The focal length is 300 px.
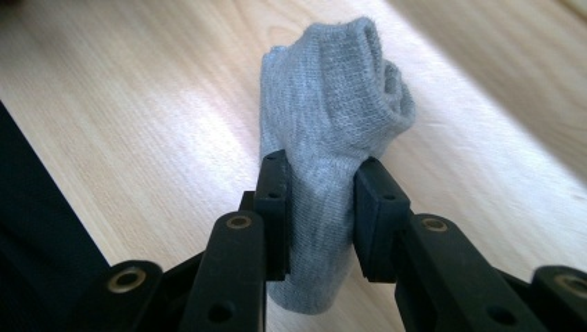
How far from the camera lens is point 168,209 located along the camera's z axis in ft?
0.478

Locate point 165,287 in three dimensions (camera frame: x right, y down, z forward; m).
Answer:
(-0.026, 0.024, 0.060)

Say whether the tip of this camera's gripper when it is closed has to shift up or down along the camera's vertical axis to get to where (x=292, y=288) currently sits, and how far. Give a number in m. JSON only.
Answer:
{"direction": "down", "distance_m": 0.030}

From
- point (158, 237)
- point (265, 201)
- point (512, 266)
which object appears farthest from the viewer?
point (158, 237)

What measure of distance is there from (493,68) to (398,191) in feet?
0.275

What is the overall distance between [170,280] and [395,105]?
0.068 m

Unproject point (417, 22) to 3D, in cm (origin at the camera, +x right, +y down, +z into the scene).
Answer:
(5.3, -6.1, 12.7)

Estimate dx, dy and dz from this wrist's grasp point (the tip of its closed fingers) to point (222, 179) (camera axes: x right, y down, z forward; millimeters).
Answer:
(-42, 0, 29)

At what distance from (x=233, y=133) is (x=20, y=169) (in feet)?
0.408

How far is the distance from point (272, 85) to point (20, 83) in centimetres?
16.9

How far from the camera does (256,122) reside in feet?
0.458

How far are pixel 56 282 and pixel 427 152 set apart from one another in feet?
0.643

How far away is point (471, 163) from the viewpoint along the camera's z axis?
0.392 ft

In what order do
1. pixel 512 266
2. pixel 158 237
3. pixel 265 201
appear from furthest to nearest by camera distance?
pixel 158 237
pixel 512 266
pixel 265 201

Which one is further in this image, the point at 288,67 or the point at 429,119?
the point at 429,119

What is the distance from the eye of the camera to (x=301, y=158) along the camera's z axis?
8.5cm

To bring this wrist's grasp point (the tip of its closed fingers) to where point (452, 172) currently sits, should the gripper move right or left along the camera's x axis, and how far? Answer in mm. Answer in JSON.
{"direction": "right", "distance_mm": 55}

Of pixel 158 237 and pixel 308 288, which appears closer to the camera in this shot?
pixel 308 288

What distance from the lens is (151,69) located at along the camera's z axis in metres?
0.152

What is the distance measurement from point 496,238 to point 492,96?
56mm

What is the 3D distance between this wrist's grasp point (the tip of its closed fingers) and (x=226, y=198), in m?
0.049

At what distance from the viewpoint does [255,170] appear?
0.138 metres

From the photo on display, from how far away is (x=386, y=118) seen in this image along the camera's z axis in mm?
76

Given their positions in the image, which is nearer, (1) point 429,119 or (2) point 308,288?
(2) point 308,288

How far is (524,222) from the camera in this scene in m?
0.115

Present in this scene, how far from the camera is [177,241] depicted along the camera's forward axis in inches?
5.66

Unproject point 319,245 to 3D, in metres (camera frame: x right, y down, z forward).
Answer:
(0.007, 0.022, 0.085)
